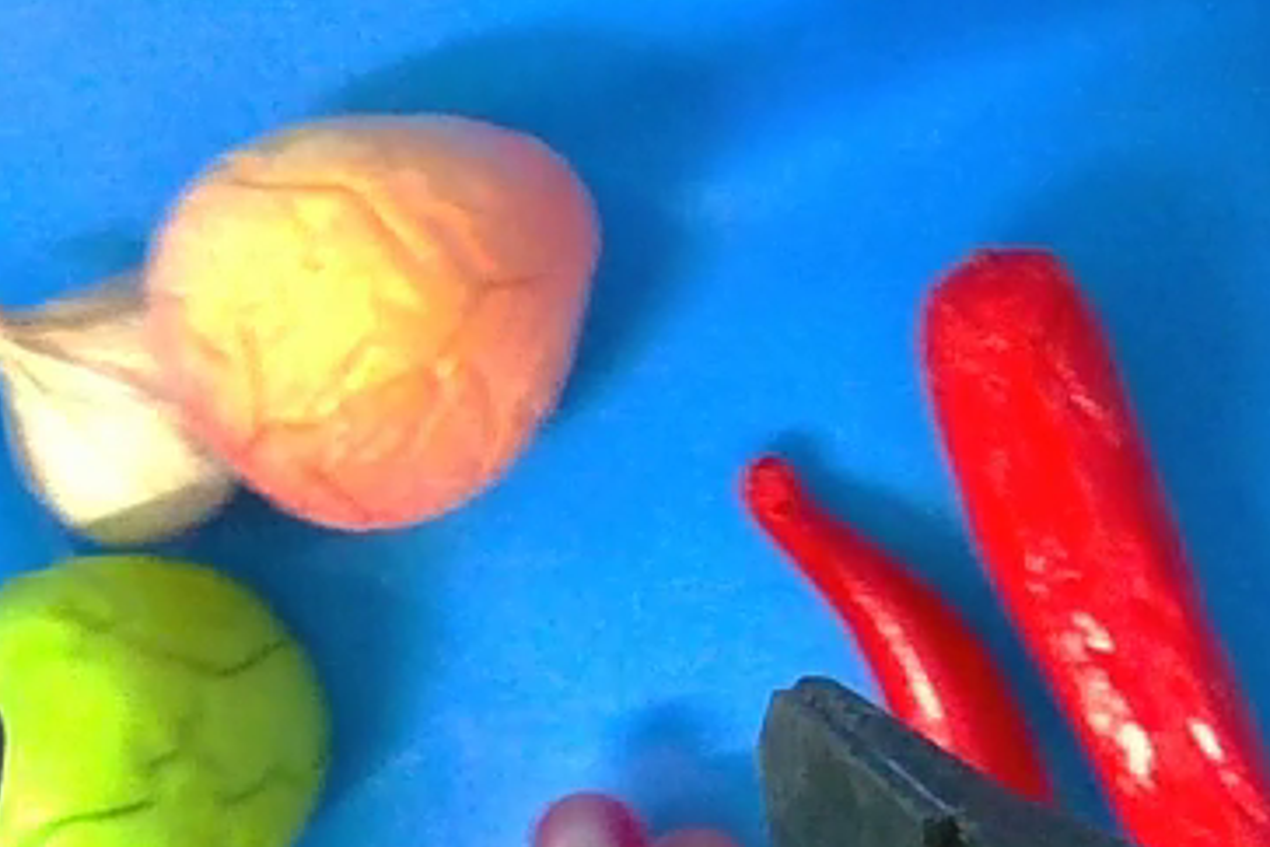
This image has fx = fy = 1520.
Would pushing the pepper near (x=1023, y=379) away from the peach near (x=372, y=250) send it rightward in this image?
Yes
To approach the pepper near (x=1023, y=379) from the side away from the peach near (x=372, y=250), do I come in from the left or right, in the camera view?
Right
